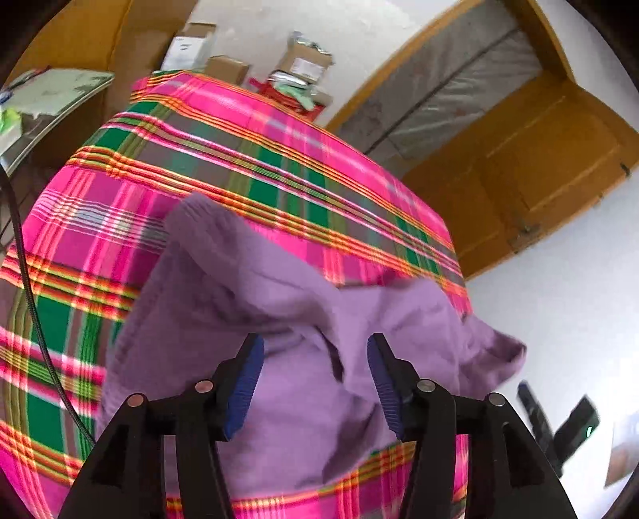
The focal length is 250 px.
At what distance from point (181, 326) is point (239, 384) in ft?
0.316

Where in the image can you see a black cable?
(35,319)

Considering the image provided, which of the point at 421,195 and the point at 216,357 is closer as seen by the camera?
the point at 216,357

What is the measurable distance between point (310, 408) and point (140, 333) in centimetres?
14.5

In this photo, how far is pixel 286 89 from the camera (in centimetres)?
78.5

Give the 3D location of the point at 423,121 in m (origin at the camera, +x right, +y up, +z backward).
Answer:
(0.723, 1.057, -1.348)

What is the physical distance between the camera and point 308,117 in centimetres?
89.4

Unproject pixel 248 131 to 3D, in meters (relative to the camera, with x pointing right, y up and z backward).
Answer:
(-0.103, 0.211, -0.309)

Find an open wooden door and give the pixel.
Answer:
(531, 176)

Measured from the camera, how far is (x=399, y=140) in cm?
151.3

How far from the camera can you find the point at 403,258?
0.399m

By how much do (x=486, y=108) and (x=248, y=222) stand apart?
6.322 feet

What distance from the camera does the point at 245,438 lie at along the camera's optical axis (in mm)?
148

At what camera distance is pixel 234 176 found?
0.258 metres

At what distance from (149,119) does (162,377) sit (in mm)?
287

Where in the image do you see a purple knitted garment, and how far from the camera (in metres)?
(248, 319), 0.176 metres

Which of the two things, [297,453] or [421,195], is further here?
[421,195]

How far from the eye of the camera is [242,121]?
31.1 centimetres

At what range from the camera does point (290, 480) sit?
0.148 meters

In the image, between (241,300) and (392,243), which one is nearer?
(241,300)
